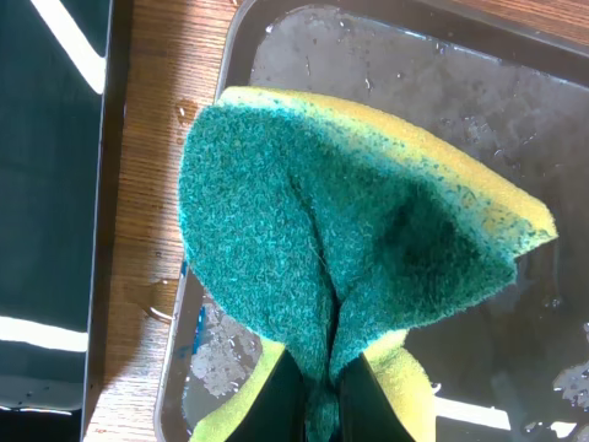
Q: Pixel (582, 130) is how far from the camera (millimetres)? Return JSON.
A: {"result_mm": 215}
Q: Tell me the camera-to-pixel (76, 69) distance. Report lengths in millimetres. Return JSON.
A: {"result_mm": 205}
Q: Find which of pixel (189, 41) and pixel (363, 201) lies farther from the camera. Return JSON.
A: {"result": "pixel (189, 41)"}
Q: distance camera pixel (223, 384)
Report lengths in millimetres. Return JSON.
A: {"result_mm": 248}
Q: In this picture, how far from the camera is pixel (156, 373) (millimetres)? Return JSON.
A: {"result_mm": 247}
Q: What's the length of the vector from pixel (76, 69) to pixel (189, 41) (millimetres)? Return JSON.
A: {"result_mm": 57}
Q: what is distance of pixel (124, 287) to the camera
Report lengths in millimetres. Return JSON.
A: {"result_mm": 234}
